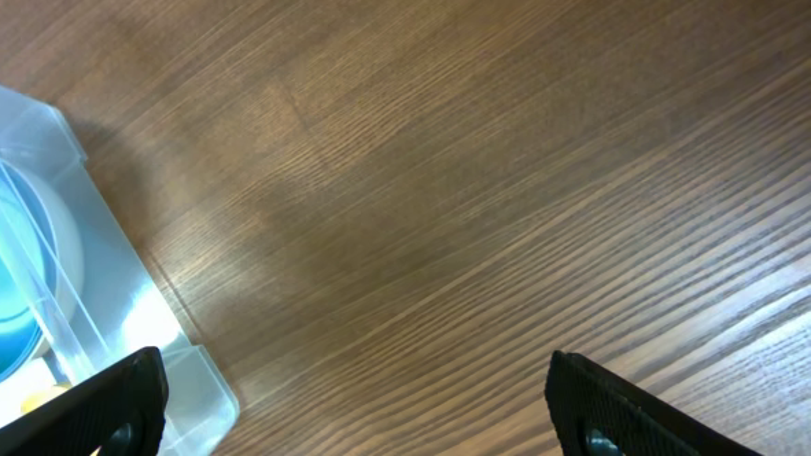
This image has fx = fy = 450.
* **the container at <104, 317> lateral position vs fingertips:** left by 182 mm
* **the container at <104, 317> offset from the fingertips along pointing direction:** 172 mm
